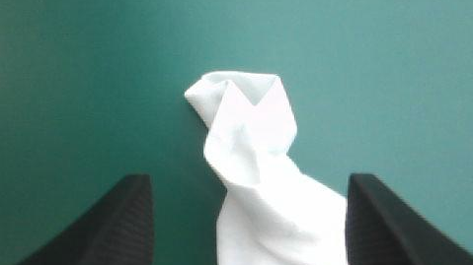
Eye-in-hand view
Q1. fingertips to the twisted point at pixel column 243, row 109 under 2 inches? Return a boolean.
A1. false

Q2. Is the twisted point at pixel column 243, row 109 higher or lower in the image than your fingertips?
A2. higher

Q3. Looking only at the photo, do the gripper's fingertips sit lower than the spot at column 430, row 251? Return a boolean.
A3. false

